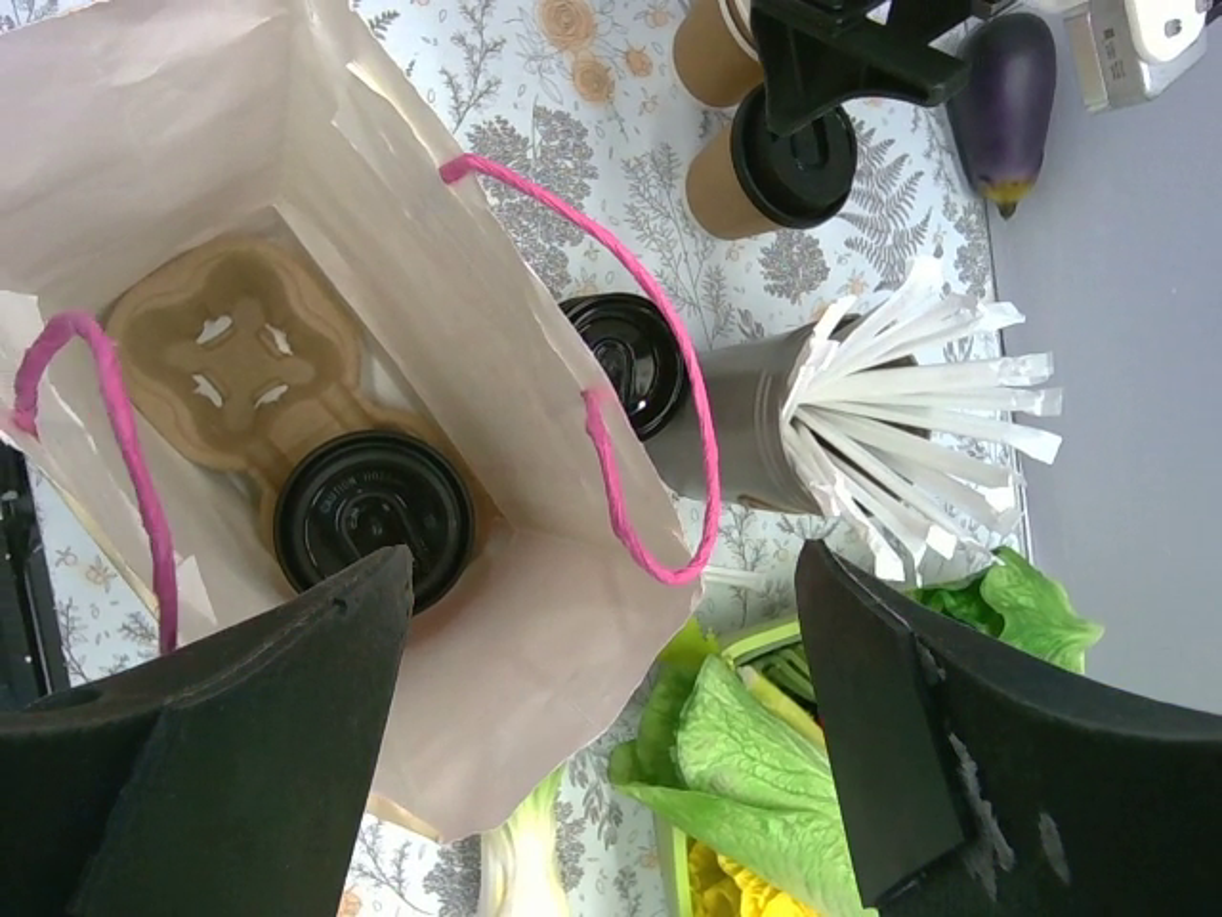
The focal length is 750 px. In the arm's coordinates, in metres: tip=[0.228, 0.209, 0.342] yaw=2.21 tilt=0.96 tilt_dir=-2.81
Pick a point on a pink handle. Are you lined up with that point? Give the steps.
Pink handle: pixel (468, 163)
Where the gripper would land if lowered vertically: (424, 518)
Error right in the image ≈ -0.014 m, ignoring height (the point only appears right of the landing spot because of the viewpoint)
Error up in the image ≈ 0.103 m
Image right, in the arm's axes = (cos(yaw), sin(yaw)) = (cos(2.21), sin(2.21)) = (-0.597, 0.803)
Image up, in the arm's axes = (-sin(yaw), cos(yaw)) = (-0.803, -0.597)
Move = error right · image right + error up · image up = -0.014 · (-0.597, 0.803) + 0.103 · (-0.803, -0.597) = (-0.074, -0.073) m
Goal = tip + move = (0.228, 0.209) + (-0.074, -0.073) = (0.154, 0.136) m
Distance to move = √((-0.074)² + (-0.073)²) = 0.104 m
Lined up (within 0.02 m)? 0.104 ≥ 0.02, so no
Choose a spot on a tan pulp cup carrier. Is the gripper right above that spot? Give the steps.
Tan pulp cup carrier: pixel (239, 344)
Where the gripper would land if lowered vertically: (424, 518)
Error right in the image ≈ -0.084 m
Error up in the image ≈ 0.090 m
Image right, in the arm's axes = (cos(yaw), sin(yaw)) = (cos(2.21), sin(2.21)) = (-0.597, 0.803)
Image up, in the arm's axes = (-sin(yaw), cos(yaw)) = (-0.803, -0.597)
Move = error right · image right + error up · image up = -0.084 · (-0.597, 0.803) + 0.090 · (-0.803, -0.597) = (-0.022, -0.121) m
Goal = tip + move = (0.228, 0.209) + (-0.022, -0.121) = (0.206, 0.088) m
Distance to move = √((-0.022)² + (-0.121)²) = 0.123 m
Lined up (within 0.02 m)? 0.123 ≥ 0.02, so no
